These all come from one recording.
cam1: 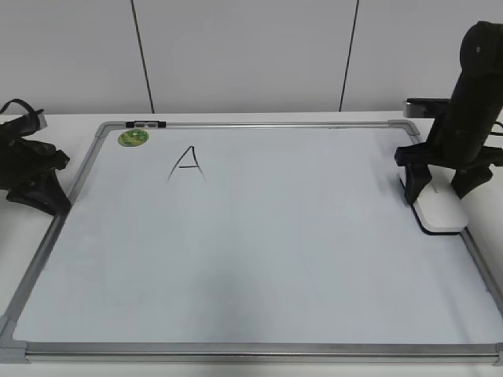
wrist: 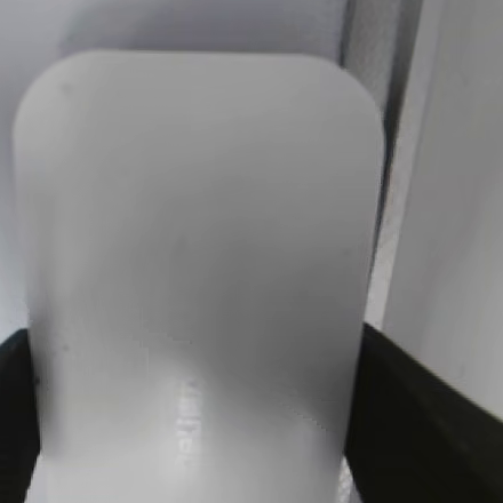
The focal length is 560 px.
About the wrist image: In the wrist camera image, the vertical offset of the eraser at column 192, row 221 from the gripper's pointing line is 1.5 inches up.
